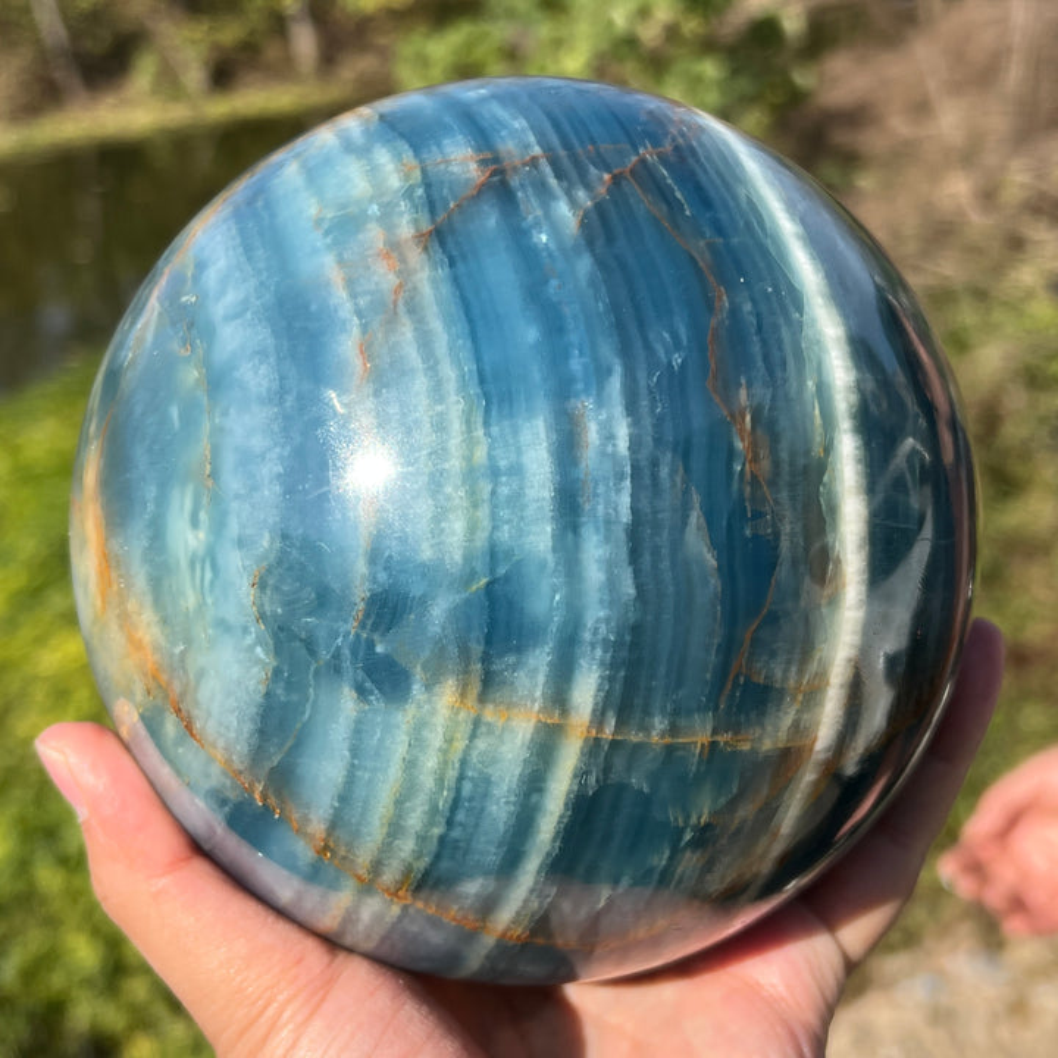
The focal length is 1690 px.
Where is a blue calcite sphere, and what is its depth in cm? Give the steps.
Location: (520, 528)
Edges: (293, 146), (756, 917)
Size in the image = √((756 − 293)² + (917 − 146)²) = 899 px
True size ≈ 14.3 cm
Depth = focal length × true size / size in the image = 1690 × 14.3 / 899 = 26.9 cm
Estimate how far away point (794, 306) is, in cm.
27.3
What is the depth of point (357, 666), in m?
0.26
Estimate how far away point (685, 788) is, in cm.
26.8
